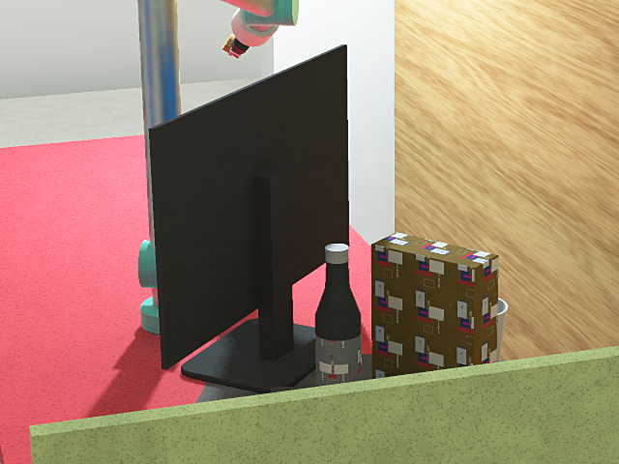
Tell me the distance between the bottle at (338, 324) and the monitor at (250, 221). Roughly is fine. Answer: 0.2 m
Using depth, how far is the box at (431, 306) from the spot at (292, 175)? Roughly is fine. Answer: 0.3 m
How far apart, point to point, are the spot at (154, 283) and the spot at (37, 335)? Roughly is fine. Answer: 0.2 m
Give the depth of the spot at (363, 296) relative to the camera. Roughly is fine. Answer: 2.5 m
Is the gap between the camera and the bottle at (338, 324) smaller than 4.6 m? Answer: yes
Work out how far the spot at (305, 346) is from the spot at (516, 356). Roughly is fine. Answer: 0.8 m
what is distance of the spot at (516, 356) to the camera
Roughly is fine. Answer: 3.0 m
